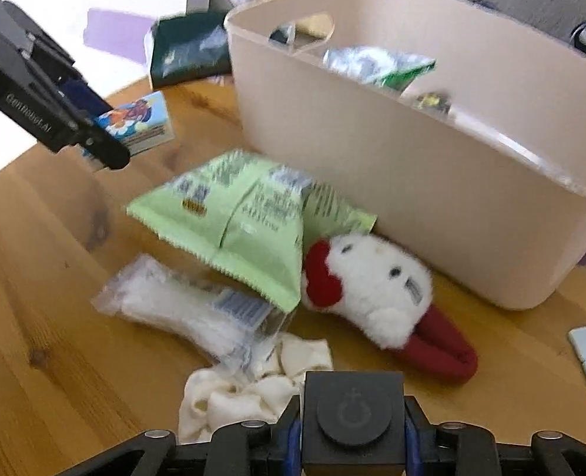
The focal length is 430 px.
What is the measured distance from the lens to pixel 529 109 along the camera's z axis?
340 mm

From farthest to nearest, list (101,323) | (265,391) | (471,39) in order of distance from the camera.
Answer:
(471,39), (101,323), (265,391)

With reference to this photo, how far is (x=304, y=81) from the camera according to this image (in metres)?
0.257

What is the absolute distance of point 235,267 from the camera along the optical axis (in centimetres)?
22.3

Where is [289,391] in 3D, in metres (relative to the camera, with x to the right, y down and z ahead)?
(-0.003, 0.072, 0.200)

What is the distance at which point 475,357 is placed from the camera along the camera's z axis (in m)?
0.224

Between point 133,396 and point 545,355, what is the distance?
0.840ft

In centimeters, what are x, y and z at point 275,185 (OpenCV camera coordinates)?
(-1.0, -2.8, 23.7)

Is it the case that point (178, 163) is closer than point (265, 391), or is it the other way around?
point (265, 391)

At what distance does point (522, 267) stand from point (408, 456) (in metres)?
0.167

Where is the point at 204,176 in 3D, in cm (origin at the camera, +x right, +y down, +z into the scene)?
(-5.0, -3.5, 24.4)

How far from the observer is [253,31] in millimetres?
325

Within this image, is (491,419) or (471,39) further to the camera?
(471,39)

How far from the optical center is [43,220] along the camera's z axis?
338mm

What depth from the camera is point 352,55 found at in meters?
0.348

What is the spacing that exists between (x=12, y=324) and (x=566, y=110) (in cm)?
46.7

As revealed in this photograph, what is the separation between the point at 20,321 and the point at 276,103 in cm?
23.7

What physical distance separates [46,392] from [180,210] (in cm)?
14.5

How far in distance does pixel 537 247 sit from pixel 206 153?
0.278 m

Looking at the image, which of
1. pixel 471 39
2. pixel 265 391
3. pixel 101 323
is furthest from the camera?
pixel 471 39

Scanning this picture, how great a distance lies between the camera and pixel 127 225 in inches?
12.79

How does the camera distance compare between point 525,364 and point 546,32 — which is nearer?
point 525,364

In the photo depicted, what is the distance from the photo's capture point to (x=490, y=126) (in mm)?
377
